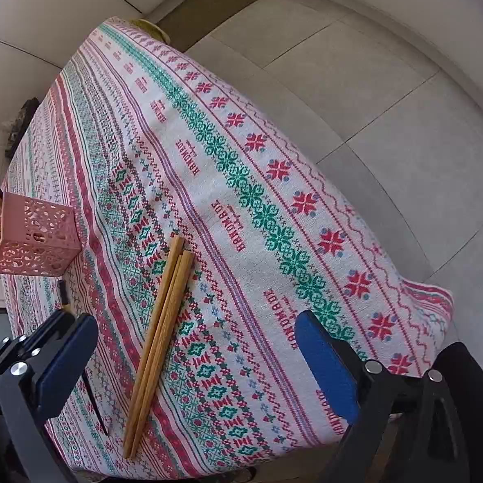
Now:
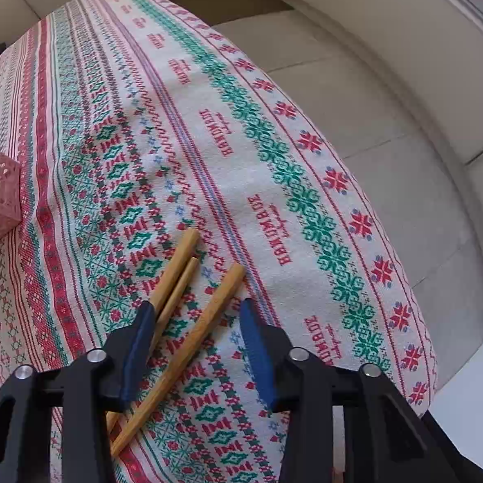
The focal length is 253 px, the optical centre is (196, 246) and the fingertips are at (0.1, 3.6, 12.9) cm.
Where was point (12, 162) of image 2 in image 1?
[66, 208]
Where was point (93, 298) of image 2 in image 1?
[130, 294]
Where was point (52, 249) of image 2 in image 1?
[103, 265]
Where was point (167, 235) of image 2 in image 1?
[165, 242]
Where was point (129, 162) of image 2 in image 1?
[138, 195]
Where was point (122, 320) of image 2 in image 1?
[148, 306]
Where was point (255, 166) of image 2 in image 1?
[214, 177]
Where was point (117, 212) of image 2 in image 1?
[136, 232]
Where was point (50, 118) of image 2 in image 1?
[85, 168]
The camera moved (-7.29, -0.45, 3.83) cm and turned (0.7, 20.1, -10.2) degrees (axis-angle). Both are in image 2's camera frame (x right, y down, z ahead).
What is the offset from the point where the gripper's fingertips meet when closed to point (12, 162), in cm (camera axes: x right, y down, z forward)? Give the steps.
Same point in image 1: (66, 208)
Lens distortion: too large to triangulate
Depth ≈ 17.8 cm
Right of the camera ≈ -17.0 cm
Down from the camera ≈ -7.7 cm
From the fingertips = (right, down, depth) - fingertips = (-17.0, -7.7, 17.8) - (0.1, 3.6, 12.9) = (-17.1, -11.3, 4.9) cm
Is that point where the fingertips would close? no
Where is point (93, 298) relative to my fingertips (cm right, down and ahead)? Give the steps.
Same point in image 1: (130, 294)
Lens distortion: small
Corrected for the turn = (130, 294) rotated by (-0.7, -20.1, 10.2) degrees = (11, 283)
Disparity in x = 11 - 93 = -82 px
Pixels from centre = 11 - 196 = -185 px
Depth = (focal length · move right - pixels from centre · move ahead) / disparity = (253 · (-7.29) - (-185) · 3.83) / (-82) = (-1844.37 - (-708.55)) / (-82) = -1135.82 / (-82) = 13.9 cm
Right of the camera ≈ -6.1 cm
Down from the camera ≈ 3.1 cm
From the fingertips = (right, down, depth) - fingertips = (-6.1, 3.1, 13.9) - (0.1, 3.6, 12.9) = (-6.2, -0.5, 1.0) cm
Is that point where the fingertips would close? no
